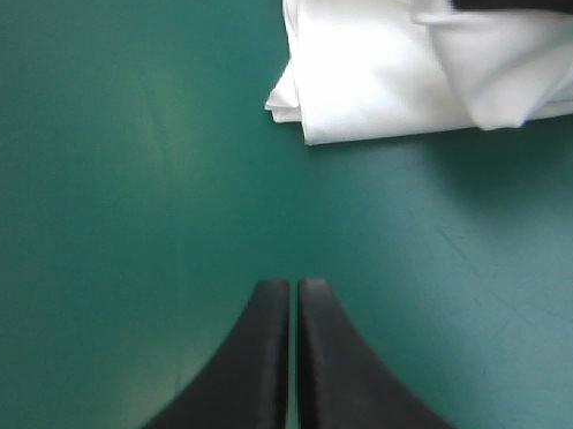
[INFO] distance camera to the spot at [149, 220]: 45.3 centimeters
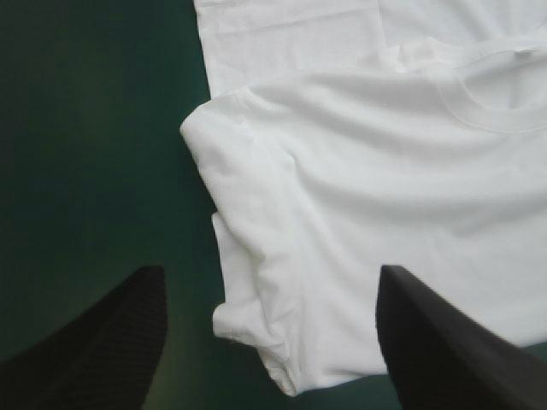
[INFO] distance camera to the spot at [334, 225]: 35.2 centimeters
